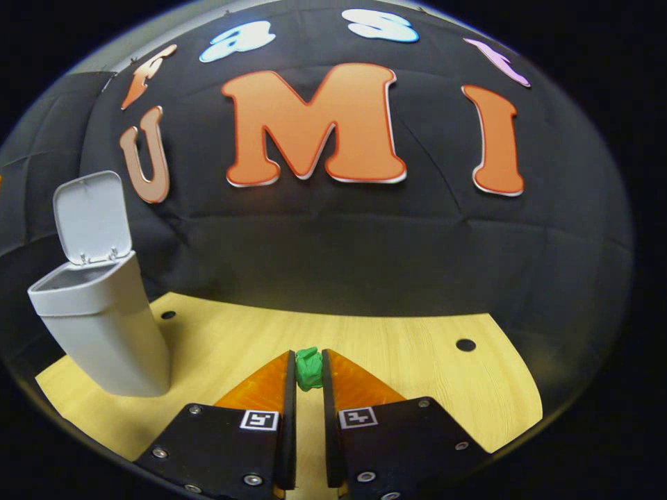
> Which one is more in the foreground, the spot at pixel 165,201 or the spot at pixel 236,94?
Pretty sure it's the spot at pixel 236,94.
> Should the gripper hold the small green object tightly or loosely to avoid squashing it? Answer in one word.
Loosely
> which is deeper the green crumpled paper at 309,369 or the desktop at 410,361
The desktop.
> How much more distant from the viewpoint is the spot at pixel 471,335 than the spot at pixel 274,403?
Around 14.8 inches, I think.
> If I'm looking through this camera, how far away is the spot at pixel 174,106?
Somewhere near 13.8 inches.
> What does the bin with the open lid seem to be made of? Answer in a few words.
Smooth, light-coloured plastic
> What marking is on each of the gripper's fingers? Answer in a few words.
A black-and-white square tag
